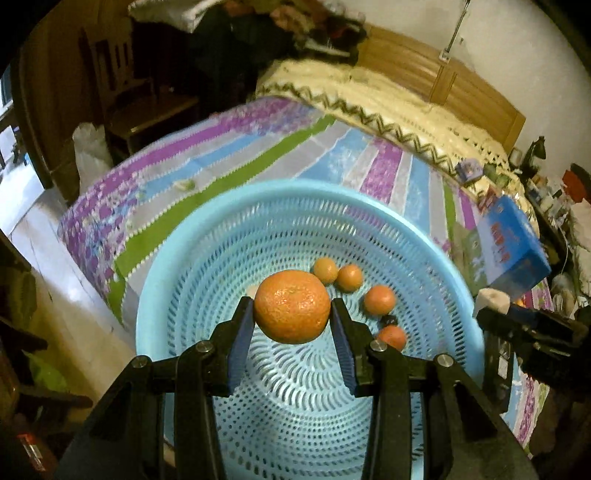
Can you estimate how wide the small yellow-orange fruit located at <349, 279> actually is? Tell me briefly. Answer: I'd say 38 millimetres.
